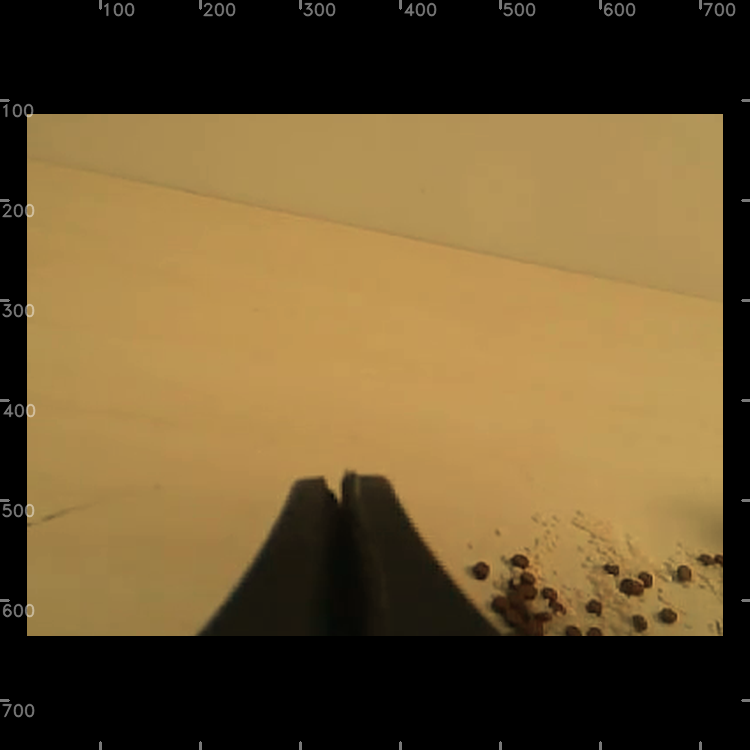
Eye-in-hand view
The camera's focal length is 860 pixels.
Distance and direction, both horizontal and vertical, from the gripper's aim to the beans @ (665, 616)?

159 mm to the right, 213 mm down

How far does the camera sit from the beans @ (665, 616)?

about 420 mm

